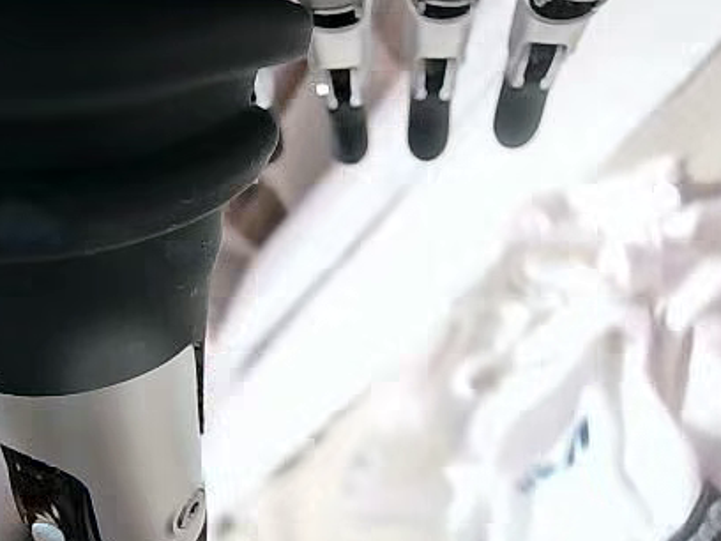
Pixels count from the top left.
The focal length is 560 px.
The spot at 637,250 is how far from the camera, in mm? The spot at 637,250 sits about 251 mm away.
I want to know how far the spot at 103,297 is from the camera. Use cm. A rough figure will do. I'd say 6 cm.
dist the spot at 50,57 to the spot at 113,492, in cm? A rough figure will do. Somewhere around 6 cm.
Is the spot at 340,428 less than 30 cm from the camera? no
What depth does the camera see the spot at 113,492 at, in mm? I'd say 77 mm.
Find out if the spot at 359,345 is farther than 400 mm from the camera yes
